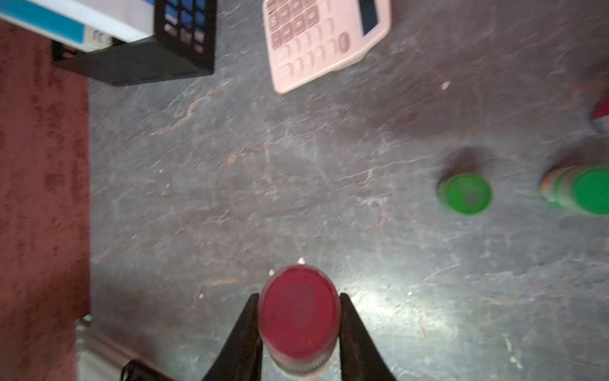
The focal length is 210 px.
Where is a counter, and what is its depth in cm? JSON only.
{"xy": [296, 165], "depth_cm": 27.4}
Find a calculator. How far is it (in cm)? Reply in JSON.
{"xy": [323, 40], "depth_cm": 23.2}
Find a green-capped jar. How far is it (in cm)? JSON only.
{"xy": [467, 195], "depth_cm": 17.6}
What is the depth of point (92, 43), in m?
0.280
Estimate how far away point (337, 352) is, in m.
0.252
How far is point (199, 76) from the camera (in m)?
0.333
